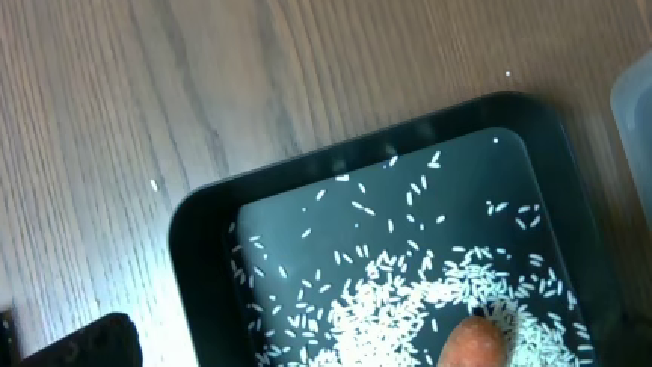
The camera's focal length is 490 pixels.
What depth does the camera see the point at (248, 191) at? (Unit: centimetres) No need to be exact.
approx. 26 cm
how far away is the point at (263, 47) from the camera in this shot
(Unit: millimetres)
approx. 273 mm
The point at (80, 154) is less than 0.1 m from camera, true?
no
